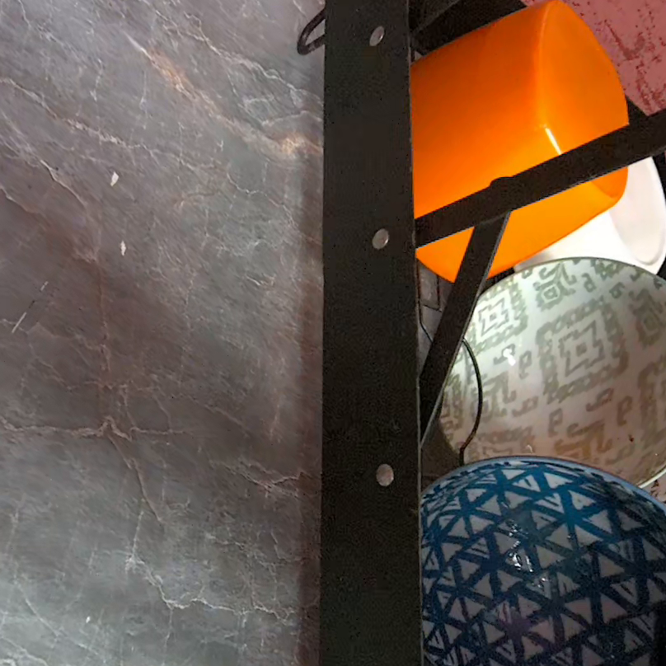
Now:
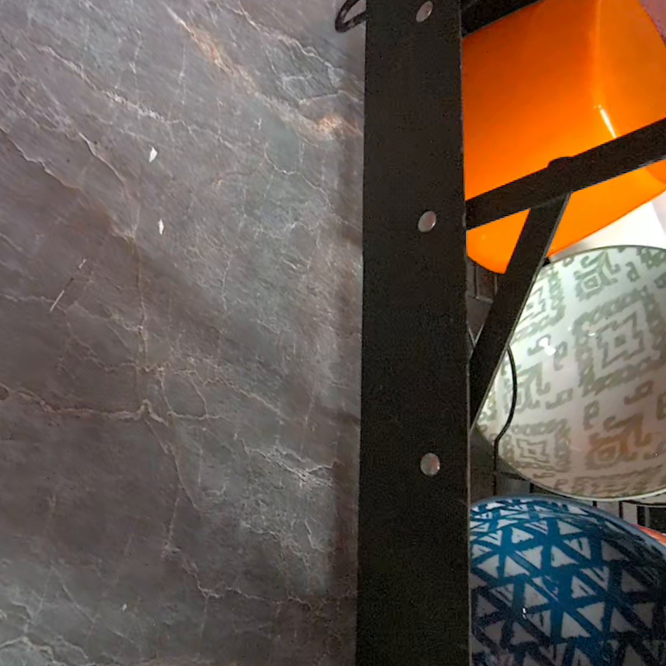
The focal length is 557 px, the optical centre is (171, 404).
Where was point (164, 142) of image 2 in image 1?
[126, 166]
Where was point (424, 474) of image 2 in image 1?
[380, 484]
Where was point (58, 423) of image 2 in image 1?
[20, 441]
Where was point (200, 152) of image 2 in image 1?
[162, 174]
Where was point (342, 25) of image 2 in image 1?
[304, 48]
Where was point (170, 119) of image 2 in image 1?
[131, 143]
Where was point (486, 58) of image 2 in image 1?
[434, 80]
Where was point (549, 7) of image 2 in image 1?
[496, 30]
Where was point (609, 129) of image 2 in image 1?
[554, 147]
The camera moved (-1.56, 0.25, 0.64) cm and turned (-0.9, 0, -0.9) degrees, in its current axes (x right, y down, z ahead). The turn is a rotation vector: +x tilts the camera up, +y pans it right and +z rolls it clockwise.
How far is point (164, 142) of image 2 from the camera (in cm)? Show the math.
In image 1: (126, 166)
Lens distortion: small, but non-square pixels can throw off triangulation
Depth ≈ 24.1 cm
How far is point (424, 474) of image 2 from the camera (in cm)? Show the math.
In image 1: (380, 484)
Lens distortion: small
Corrected for the turn = (380, 484) rotated by (0.9, 0, 0.9) degrees = (378, 478)
Shift in x = 378 − 424 = -46 px
Pixels from centre = 378 − 171 = 207 px
Depth = (focal length × move right − pixels from centre × move ahead) ÷ shift = (557 × (-1.56) − 207 × 0.64) ÷ (-46) = (-868.92 − 132.48) ÷ (-46) = -1001.4 ÷ (-46) = 21.8 cm
